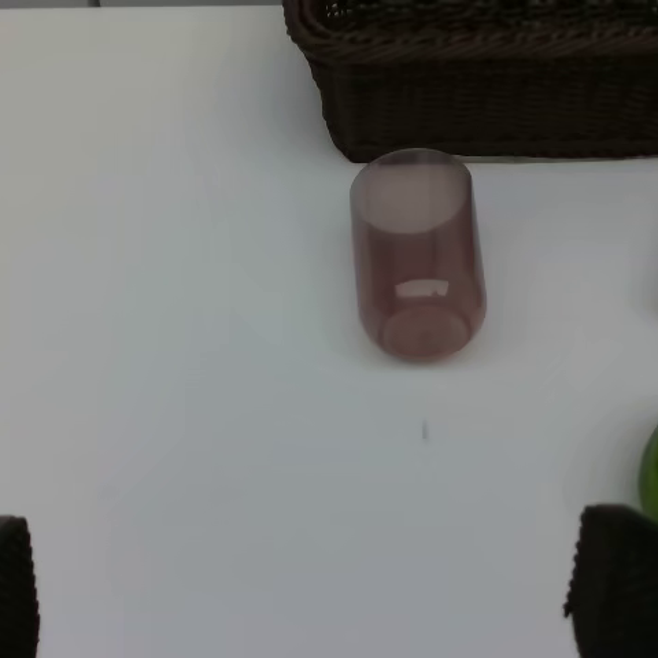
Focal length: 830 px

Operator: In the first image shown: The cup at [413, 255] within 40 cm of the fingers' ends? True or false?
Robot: True.
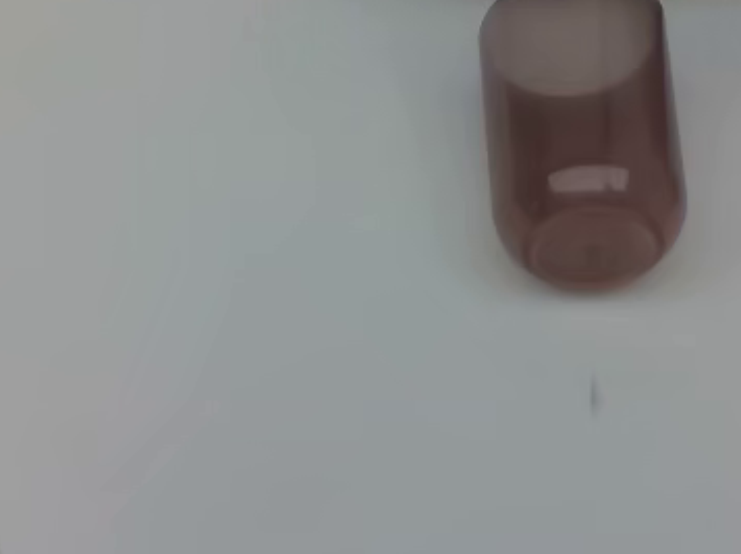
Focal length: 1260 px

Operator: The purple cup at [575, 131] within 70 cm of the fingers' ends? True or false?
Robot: True.
